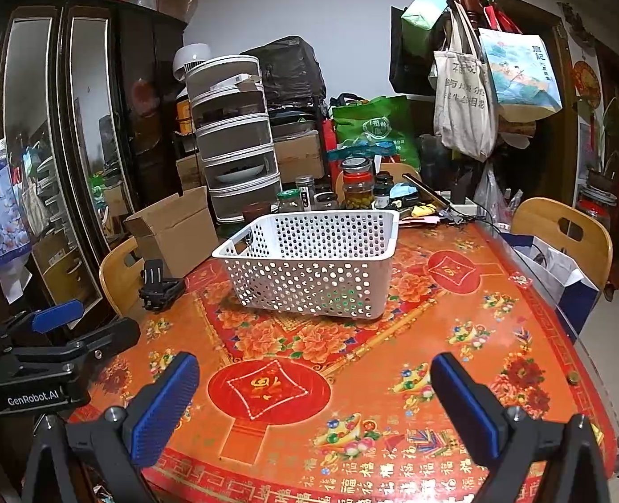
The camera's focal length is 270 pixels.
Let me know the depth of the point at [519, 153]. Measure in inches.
~32.8 inches.
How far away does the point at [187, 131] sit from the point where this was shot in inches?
~48.7 inches.
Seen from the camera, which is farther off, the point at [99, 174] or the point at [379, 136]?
The point at [99, 174].
